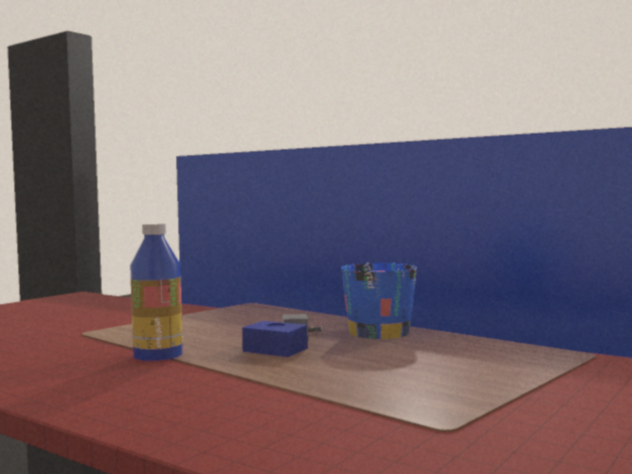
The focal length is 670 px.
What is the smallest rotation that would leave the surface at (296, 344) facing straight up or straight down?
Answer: 90 deg
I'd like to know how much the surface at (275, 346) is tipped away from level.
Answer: 90 deg
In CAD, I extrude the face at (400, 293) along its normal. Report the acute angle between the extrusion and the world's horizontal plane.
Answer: 6 deg
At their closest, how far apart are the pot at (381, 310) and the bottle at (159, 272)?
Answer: 24 cm
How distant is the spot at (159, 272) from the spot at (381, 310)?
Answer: 31 cm
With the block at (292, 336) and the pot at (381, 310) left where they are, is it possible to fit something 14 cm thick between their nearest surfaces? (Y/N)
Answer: N
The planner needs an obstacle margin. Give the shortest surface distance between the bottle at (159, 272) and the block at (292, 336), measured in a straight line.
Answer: 8 cm
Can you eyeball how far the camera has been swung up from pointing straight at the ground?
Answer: 86 deg
